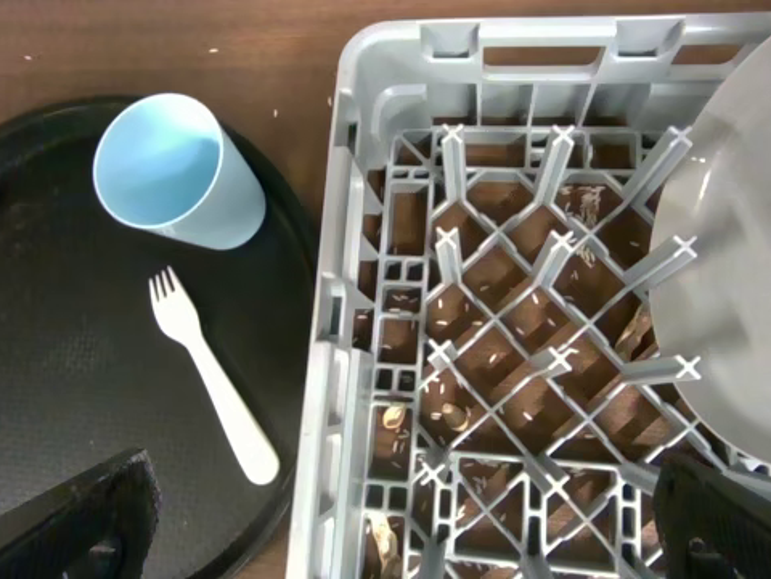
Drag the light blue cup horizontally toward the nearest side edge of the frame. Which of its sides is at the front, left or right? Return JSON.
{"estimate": "left"}
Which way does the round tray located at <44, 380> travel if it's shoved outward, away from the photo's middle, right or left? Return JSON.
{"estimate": "left"}
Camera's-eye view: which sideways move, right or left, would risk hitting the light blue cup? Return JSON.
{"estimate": "left"}
